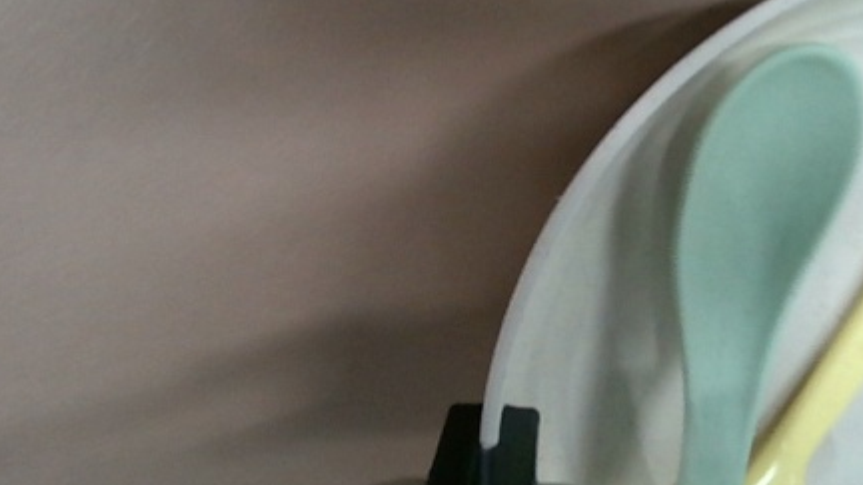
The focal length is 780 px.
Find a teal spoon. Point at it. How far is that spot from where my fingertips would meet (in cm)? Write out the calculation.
Where the fingertips would meet: pixel (491, 480), depth: about 16.4 cm
Teal spoon: pixel (780, 140), depth: about 16.4 cm
Ahead = object depth - fingertip depth = 16.4 - 16.4 = 0.0 cm
Right of the fingertips: about 6.1 cm
Down from the fingertips: about -7.2 cm
Total distance = sqrt(ahead^2 + right^2 + down^2) = sqrt(0.0^2 + 6.1^2 + (-7.2)^2) = 9.4 cm
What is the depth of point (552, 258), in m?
0.16
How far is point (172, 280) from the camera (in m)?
0.16
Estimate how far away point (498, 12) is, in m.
0.16
